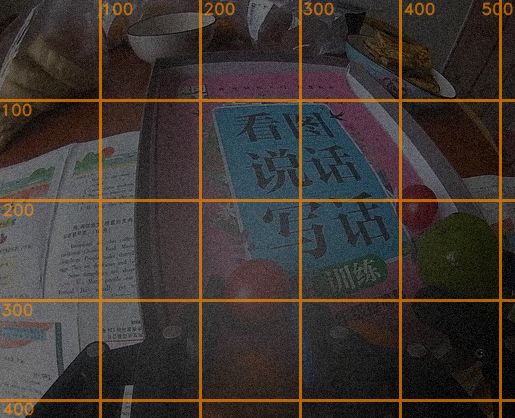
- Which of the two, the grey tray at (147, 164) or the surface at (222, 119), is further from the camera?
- The surface at (222, 119).
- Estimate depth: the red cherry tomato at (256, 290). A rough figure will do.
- About 10 cm.
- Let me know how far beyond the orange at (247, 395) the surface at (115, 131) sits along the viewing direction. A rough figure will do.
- About 14 cm.
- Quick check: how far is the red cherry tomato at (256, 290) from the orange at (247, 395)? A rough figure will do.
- About 4 cm.
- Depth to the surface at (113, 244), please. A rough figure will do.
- About 15 cm.
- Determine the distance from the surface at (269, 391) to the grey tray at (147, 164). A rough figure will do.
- About 14 cm.
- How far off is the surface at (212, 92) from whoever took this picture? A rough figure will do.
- About 23 cm.
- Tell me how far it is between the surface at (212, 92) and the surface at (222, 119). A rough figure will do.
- About 5 cm.
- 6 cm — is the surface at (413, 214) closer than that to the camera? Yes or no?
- No.
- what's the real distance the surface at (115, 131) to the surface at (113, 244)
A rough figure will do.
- About 12 cm.
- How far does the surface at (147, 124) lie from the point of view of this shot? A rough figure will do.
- About 16 cm.
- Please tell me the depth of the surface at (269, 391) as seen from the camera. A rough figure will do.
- About 7 cm.
